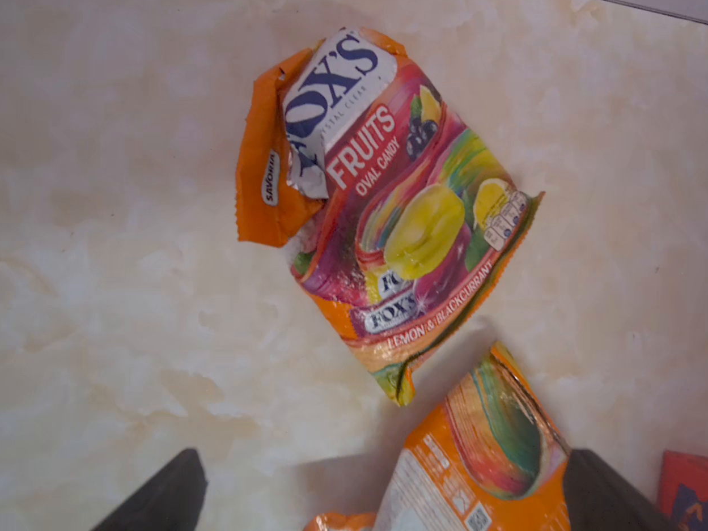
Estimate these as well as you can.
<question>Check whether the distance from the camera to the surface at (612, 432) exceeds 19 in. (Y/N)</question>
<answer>N</answer>
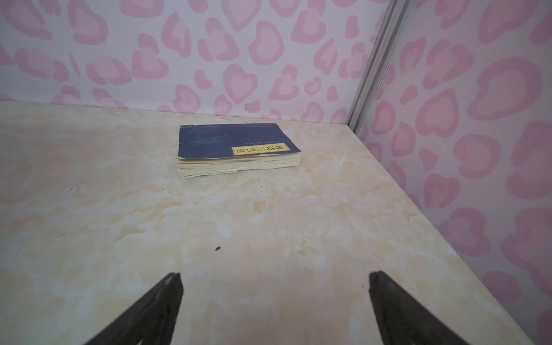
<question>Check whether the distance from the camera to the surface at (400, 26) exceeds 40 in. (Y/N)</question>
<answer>N</answer>
